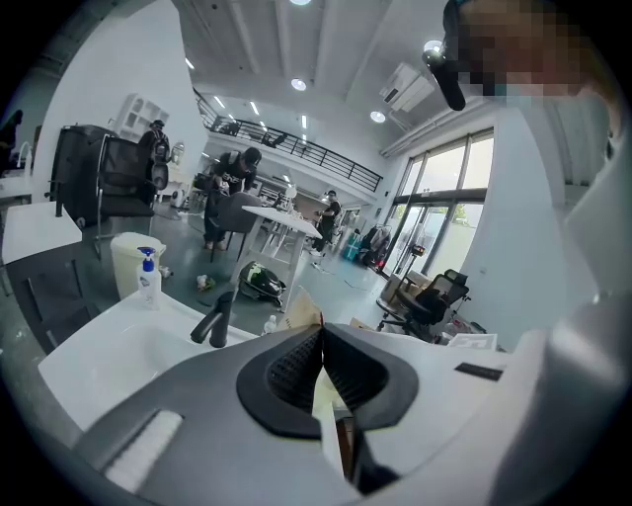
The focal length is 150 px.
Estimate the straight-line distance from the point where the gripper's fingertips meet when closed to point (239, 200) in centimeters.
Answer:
142.0

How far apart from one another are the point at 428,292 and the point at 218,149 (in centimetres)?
790.3

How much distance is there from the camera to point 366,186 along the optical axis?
221.20 inches

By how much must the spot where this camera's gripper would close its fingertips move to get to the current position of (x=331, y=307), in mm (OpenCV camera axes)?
(141, 591, 1520)

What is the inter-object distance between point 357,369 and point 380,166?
687.5 cm

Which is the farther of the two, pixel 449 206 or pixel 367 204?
pixel 367 204

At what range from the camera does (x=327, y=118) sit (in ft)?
15.240

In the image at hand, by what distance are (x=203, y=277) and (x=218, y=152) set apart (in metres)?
6.534

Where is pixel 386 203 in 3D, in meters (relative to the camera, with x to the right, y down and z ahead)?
(2.350, -1.660, 4.735)

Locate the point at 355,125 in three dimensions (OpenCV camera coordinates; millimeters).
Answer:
(1462, -4900, 4668)

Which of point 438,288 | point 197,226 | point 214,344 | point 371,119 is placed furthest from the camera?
point 371,119

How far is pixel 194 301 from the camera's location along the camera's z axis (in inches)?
33.27

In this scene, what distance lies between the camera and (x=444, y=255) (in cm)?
252.5

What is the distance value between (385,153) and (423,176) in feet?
6.923

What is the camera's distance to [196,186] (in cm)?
370.2

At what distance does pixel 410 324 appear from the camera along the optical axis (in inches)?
60.62

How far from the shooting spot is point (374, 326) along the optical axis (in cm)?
156.8

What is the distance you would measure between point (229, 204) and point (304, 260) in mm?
1848

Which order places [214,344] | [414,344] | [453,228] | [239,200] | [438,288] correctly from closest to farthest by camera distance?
[414,344], [214,344], [239,200], [438,288], [453,228]

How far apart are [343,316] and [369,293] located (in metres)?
1.187

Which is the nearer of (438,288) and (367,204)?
(438,288)

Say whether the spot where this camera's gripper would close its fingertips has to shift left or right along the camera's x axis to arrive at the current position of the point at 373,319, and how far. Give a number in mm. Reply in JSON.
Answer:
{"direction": "right", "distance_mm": 685}

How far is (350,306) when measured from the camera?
1.816 metres

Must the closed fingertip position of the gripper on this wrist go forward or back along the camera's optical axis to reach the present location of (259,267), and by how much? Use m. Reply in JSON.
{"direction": "forward", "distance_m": 1.168}

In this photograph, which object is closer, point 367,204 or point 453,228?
point 453,228

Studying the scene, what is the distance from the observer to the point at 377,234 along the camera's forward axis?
4.343 m

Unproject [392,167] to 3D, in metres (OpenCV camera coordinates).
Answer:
(2.865, -3.238, 4.967)
